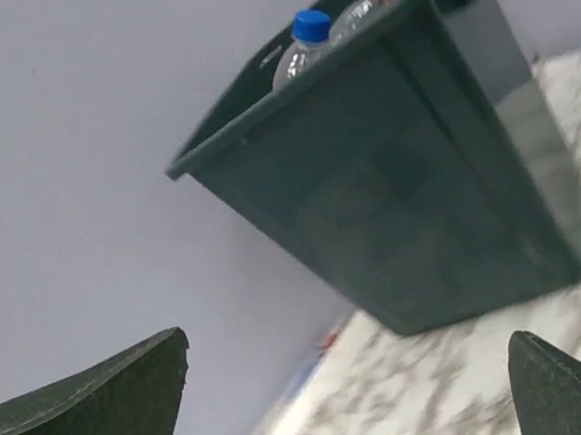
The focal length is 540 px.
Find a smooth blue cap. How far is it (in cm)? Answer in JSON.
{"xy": [309, 22], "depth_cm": 44.7}
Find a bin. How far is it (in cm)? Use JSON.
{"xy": [411, 169], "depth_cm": 46.8}
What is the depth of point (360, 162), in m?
0.469
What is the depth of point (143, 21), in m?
0.630
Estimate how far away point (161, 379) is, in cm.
13.1
